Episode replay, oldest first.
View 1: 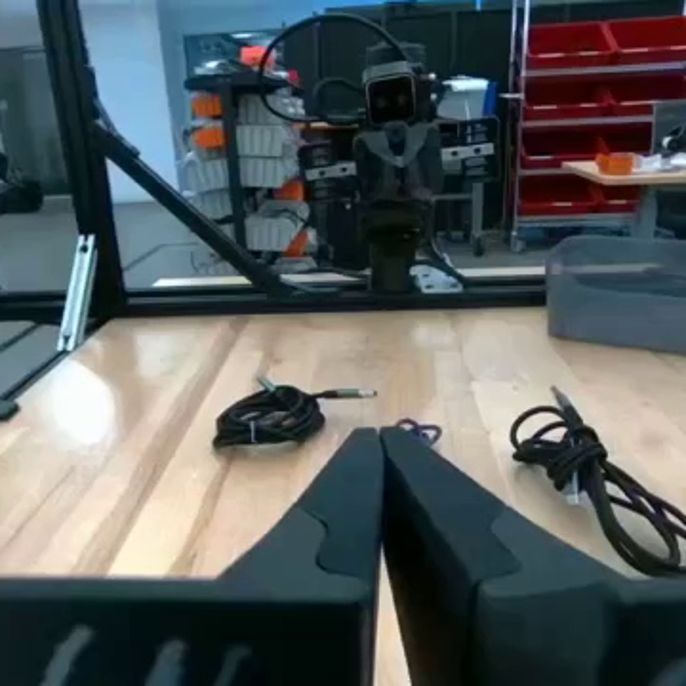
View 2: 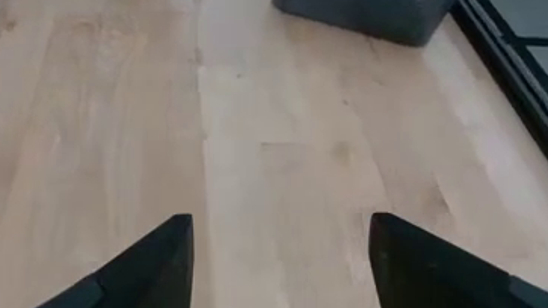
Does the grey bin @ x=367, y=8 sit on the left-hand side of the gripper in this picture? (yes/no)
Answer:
No
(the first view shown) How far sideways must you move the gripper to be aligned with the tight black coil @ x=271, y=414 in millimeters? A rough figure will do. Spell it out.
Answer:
Left: forty-four millimetres
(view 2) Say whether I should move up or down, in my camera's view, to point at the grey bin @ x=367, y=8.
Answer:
Up
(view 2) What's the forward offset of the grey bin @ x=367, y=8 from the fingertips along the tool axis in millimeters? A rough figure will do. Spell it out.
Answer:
Four hundred seven millimetres
